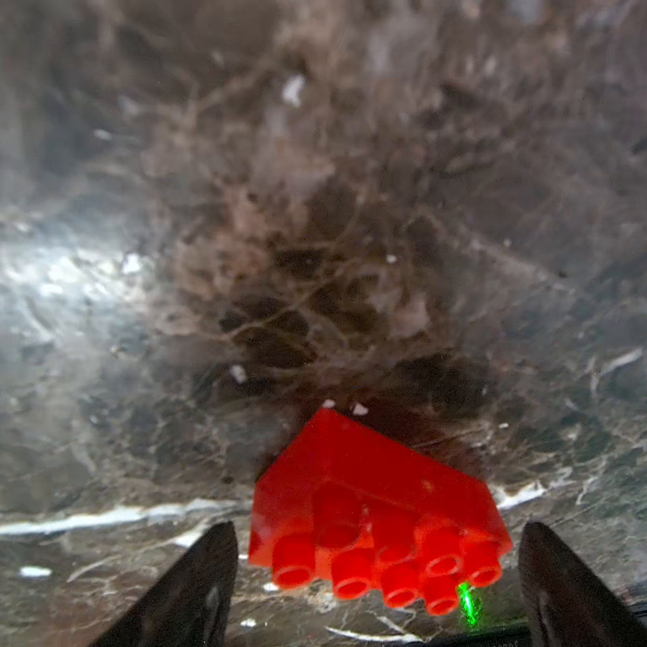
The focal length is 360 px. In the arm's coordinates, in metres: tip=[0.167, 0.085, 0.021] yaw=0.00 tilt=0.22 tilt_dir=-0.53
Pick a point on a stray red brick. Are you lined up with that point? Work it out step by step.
Stray red brick: pixel (366, 492)
Going straight down, the gripper lands at: (377, 539)
Error right in the picture ≈ -0.004 m
Error up in the picture ≈ 0.023 m
Picture right, in the arm's axes = (cos(yaw), sin(yaw)) = (cos(0.00), sin(0.00)) = (1.000, 0.000)
Picture up, in the arm's axes = (-sin(yaw), cos(yaw)) = (0.000, 1.000)
Move = error right · picture right + error up · picture up = -0.004 · (1.000, 0.000) + 0.023 · (0.000, 1.000) = (-0.004, 0.023) m
Target = tip + move = (0.167, 0.085) + (-0.004, 0.023) = (0.163, 0.108) m
Length of the move = √((-0.004)² + 0.023²) = 0.023 m
Lined up (within 0.02 m)? 0.023 ≥ 0.02, so no
